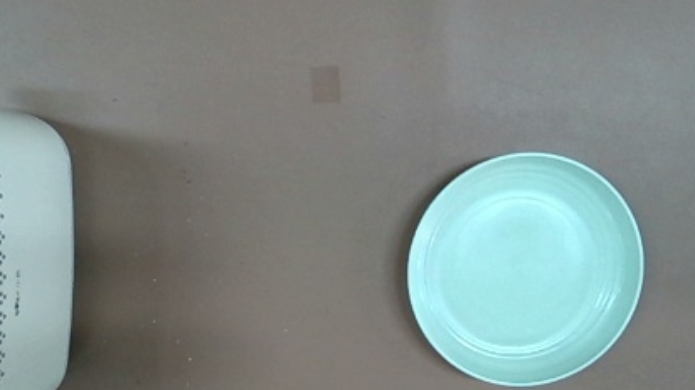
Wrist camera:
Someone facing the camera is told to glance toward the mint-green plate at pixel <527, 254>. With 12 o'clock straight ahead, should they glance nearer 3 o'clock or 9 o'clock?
9 o'clock
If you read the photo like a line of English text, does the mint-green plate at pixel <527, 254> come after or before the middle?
after
